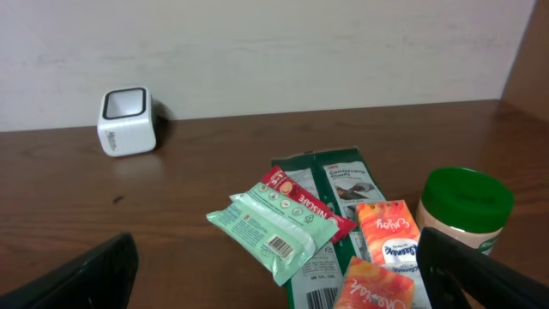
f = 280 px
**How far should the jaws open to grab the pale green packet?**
77 millimeters.

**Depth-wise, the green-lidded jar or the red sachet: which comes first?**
The green-lidded jar.

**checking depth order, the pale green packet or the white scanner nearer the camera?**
The pale green packet.

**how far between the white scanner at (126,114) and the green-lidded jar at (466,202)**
503 millimeters.

